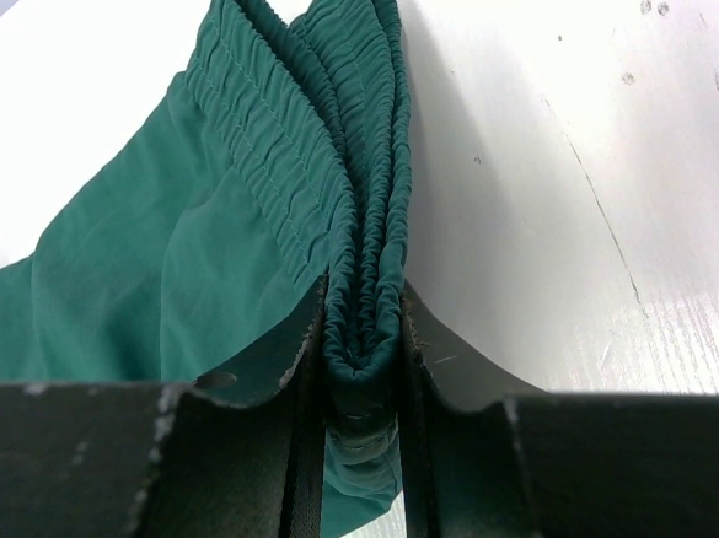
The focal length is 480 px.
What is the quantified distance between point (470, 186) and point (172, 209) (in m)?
0.19

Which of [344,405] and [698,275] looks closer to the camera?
[344,405]

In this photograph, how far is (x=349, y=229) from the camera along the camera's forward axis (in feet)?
0.53

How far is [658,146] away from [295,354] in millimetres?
191

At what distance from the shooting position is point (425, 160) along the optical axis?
0.25m

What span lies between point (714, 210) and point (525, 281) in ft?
0.26

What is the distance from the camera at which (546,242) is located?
8.48 inches

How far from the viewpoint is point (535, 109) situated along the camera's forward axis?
225mm

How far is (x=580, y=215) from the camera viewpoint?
21.1 centimetres

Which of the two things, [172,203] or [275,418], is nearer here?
[275,418]

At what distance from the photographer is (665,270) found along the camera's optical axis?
192 millimetres

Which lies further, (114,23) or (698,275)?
(114,23)

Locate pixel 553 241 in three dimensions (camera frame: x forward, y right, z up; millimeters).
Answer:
(214, 90, 13)

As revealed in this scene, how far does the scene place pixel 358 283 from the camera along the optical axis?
148 mm

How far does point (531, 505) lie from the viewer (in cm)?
3.5

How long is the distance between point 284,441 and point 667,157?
0.21 meters

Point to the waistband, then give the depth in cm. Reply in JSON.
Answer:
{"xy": [284, 122], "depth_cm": 22.7}

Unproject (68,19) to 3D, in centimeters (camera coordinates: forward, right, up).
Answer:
(35.3, -22.0, 18.9)
